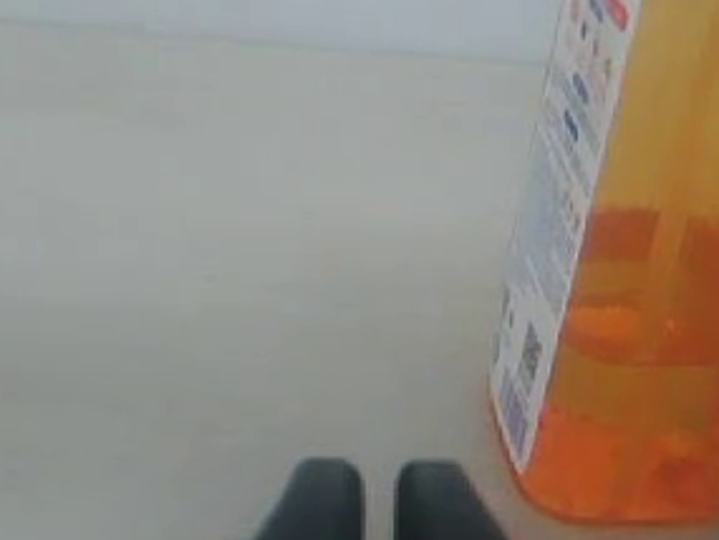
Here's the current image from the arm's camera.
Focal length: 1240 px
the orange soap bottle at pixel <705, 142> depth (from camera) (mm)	315
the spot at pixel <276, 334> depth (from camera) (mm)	450
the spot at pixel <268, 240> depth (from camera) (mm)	504
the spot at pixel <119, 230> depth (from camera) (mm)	498
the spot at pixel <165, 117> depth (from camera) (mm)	587
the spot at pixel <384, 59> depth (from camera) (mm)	671
